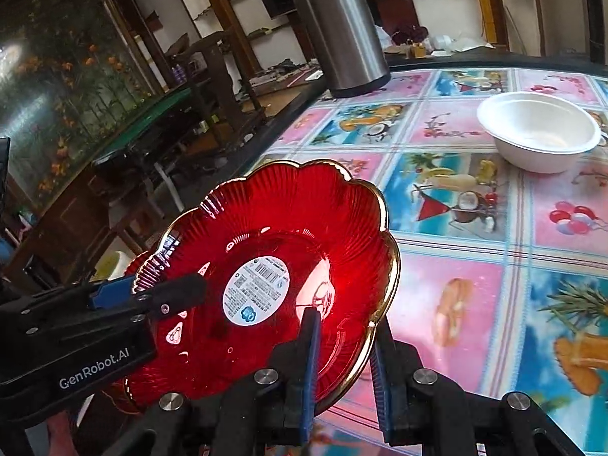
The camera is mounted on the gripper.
Input: Can I get the width of the white sticker located at x=275, y=283? A rough figure will do. Tell me briefly.
Output: Best guess: 4 centimeters.
Input: Range to the steel thermos jug located at x=340, y=20? A rough figure will do. Tell me briefly.
Output: About 43 centimeters from the camera.
